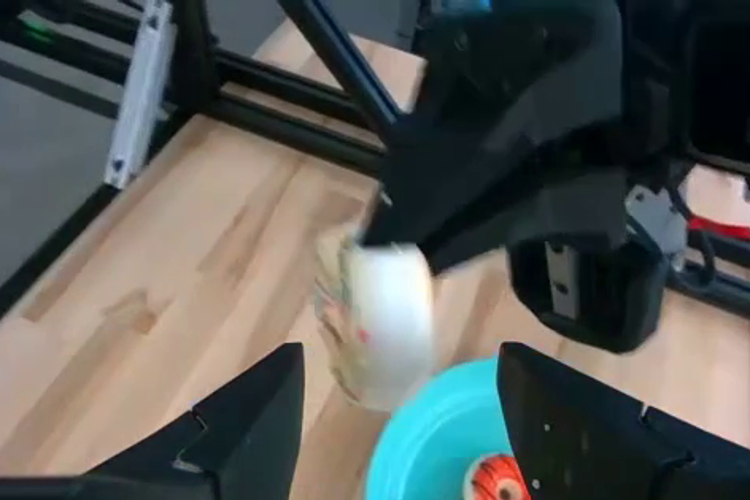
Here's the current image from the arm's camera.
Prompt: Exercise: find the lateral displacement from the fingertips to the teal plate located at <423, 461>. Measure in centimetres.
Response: 2.8 cm to the right

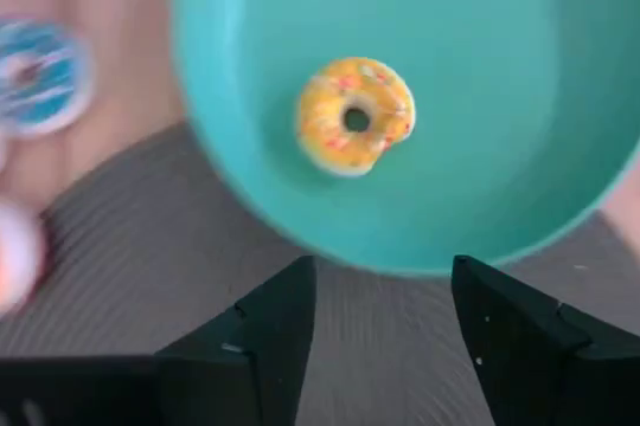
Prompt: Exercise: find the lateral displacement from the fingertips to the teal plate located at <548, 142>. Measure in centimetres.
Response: 7.6 cm to the right

